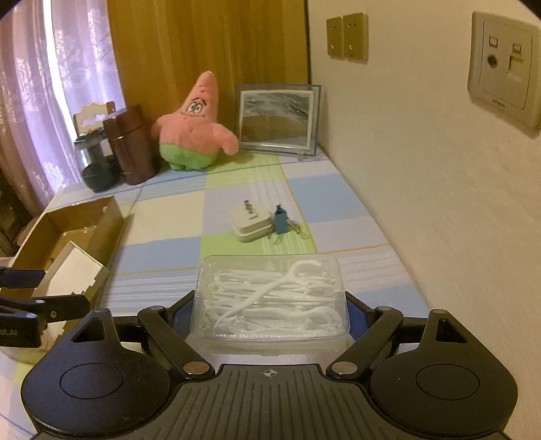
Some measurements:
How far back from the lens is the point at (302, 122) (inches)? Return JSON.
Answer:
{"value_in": 21.1}
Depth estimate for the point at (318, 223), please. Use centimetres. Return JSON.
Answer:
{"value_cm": 40.5}
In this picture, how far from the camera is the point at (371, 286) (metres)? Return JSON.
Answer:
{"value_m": 0.304}
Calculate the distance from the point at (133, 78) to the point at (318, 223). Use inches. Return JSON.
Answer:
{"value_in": 22.7}
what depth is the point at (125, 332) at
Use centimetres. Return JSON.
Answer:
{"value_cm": 7.7}
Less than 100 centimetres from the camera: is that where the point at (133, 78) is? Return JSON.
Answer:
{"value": true}
